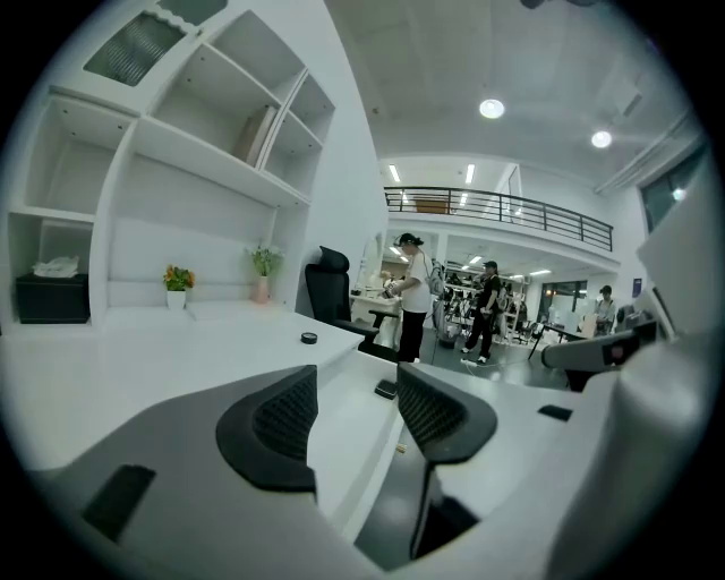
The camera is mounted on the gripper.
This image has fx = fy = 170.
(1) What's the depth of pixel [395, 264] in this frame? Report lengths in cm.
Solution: 469.8
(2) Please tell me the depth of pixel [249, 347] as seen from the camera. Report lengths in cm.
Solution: 36.6
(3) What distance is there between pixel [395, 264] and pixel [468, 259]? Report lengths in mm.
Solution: 2040
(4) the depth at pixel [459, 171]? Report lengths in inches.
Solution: 151.1
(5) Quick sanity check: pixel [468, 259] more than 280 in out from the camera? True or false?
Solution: false
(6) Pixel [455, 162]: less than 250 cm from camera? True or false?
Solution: false
